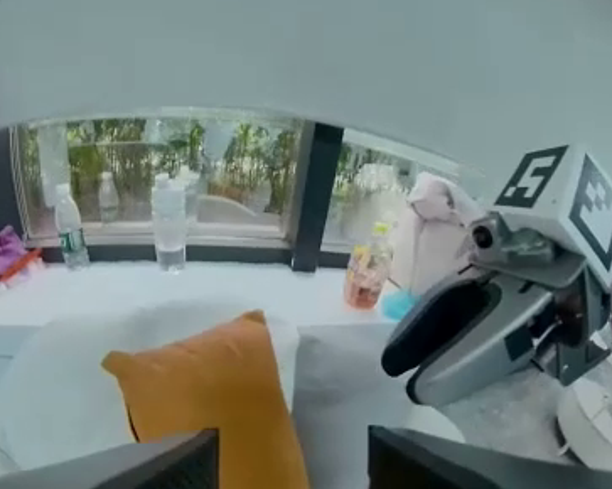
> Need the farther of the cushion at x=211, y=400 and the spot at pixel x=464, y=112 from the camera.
My answer is the spot at pixel x=464, y=112.
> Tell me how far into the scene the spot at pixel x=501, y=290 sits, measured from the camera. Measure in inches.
It's roughly 5.5 inches from the lens.
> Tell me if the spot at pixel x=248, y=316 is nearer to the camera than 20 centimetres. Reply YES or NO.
NO.
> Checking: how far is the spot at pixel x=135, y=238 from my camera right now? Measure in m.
The spot at pixel x=135, y=238 sits about 0.668 metres away.
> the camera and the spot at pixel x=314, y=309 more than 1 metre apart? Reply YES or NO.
NO.
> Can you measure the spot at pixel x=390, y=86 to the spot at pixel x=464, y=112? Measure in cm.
approx 23.0 centimetres
